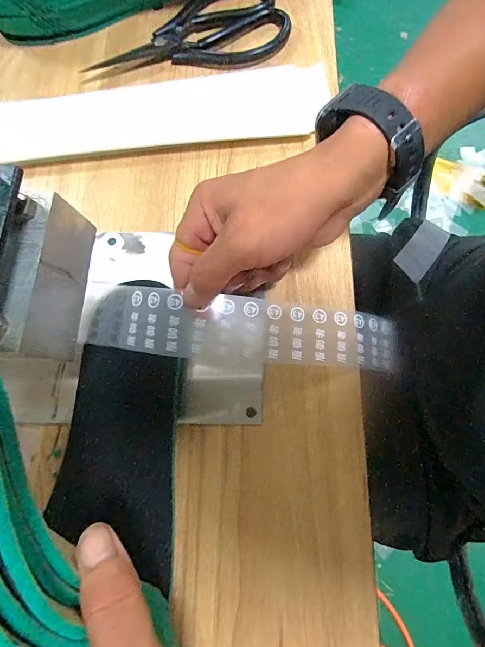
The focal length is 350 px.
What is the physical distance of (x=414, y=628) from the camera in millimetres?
878

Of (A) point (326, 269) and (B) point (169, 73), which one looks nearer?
(A) point (326, 269)

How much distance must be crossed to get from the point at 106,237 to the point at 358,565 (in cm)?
28.7

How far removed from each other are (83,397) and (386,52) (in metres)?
1.582

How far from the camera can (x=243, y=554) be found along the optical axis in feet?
0.756

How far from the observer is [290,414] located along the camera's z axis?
0.787 ft

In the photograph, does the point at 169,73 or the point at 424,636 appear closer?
the point at 169,73

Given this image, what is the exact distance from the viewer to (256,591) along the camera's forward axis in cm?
22.5

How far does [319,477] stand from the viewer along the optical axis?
0.763 feet

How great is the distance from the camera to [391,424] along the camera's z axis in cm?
39.8

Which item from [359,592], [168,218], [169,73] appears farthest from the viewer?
[169,73]

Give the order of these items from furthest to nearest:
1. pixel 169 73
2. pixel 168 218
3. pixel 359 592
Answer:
pixel 169 73
pixel 168 218
pixel 359 592

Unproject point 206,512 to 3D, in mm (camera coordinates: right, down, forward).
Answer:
(-20, 117, 238)

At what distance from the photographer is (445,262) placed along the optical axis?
0.400m

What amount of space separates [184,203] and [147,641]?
10.21 inches

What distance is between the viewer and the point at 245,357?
0.751 ft

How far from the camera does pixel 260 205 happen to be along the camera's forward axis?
0.173 metres

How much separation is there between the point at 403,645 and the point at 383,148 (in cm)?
114.3

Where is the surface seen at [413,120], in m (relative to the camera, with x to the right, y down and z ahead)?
(0.091, -0.108, 0.170)

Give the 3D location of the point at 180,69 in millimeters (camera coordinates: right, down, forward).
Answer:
(-55, -238, 320)

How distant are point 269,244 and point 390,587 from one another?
1.067 meters

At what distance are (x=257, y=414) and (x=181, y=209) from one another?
172 millimetres

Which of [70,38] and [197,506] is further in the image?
[70,38]
